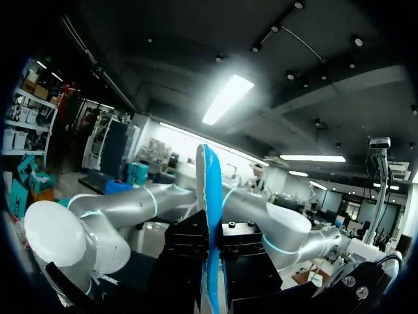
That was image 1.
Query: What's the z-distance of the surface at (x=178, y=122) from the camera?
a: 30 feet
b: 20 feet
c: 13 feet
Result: b
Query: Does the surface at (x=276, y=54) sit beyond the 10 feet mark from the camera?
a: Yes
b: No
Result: b
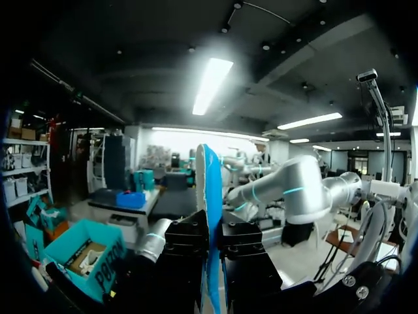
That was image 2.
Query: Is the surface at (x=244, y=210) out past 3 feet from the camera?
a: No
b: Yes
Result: a
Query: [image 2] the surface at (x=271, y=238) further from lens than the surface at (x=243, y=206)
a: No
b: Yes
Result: b
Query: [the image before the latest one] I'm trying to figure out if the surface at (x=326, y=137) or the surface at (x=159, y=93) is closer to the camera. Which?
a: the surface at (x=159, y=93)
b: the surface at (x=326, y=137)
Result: b
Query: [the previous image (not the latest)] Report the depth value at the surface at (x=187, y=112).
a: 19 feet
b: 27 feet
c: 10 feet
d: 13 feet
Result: a
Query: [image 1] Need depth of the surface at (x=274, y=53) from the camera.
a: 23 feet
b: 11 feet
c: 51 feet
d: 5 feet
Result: d
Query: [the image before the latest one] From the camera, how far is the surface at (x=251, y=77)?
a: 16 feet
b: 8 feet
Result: b
